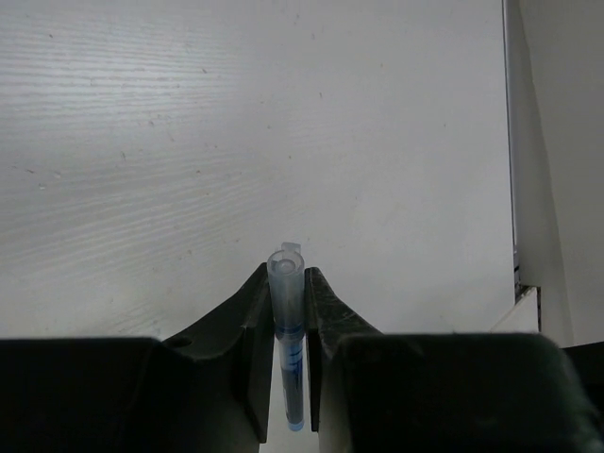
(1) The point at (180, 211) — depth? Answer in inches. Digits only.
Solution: 9.0
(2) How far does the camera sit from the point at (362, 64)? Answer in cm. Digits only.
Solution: 32.7
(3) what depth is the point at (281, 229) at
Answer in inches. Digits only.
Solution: 11.1
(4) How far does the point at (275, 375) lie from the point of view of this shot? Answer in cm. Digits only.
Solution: 28.6
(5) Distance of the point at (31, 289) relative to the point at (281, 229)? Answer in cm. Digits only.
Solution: 15.7
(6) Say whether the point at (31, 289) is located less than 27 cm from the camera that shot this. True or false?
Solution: True
